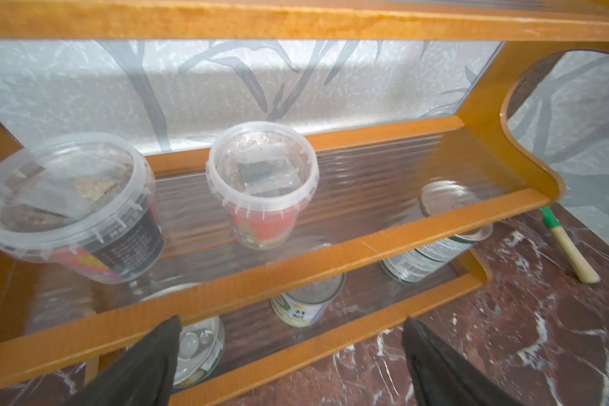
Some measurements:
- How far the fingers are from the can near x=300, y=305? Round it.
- About 0.13 meters.
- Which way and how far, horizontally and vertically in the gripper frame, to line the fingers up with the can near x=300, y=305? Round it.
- 0.01 meters right; 0.09 meters down.
